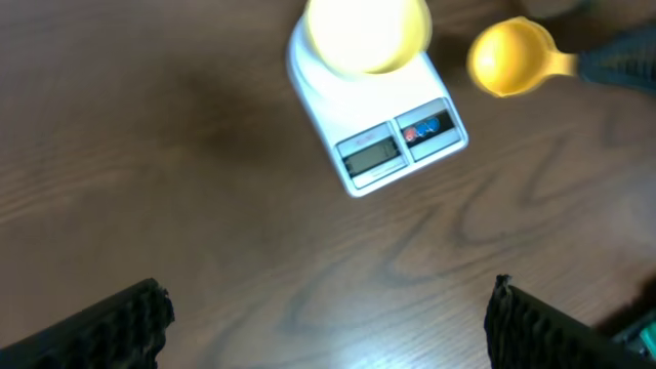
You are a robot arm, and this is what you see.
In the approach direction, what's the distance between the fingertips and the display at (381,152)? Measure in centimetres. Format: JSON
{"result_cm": 27}

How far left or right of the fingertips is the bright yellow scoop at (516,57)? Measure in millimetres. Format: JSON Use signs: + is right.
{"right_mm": 170}

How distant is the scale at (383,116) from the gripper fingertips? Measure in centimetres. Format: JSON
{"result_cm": 30}

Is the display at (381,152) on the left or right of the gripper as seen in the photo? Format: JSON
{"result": "right"}

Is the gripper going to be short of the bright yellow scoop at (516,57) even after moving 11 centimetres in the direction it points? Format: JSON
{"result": true}

